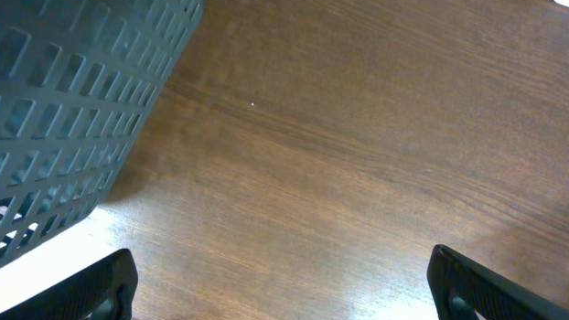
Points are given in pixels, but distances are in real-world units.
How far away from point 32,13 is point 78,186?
19.1 centimetres

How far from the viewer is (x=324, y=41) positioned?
1.221 feet

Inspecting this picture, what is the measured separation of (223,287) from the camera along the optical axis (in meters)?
0.389

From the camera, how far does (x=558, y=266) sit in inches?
15.14

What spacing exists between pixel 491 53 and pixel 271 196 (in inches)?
13.12

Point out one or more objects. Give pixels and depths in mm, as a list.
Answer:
- grey-blue basket (73,102): 215 mm

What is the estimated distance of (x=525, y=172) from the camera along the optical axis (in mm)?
379

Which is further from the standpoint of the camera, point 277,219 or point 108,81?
point 277,219

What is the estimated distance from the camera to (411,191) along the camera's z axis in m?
0.381

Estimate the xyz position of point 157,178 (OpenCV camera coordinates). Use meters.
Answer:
(-0.163, 0.024, 0.382)

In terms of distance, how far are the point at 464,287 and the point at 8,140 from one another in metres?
0.239

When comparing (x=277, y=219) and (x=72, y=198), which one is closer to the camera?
(x=72, y=198)

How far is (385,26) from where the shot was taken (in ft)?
1.216

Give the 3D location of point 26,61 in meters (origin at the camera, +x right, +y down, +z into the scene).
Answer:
(-0.141, -0.054, 0.161)

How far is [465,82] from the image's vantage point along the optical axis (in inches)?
14.70

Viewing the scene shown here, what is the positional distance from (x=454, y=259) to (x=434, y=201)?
333 mm

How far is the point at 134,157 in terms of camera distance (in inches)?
15.00
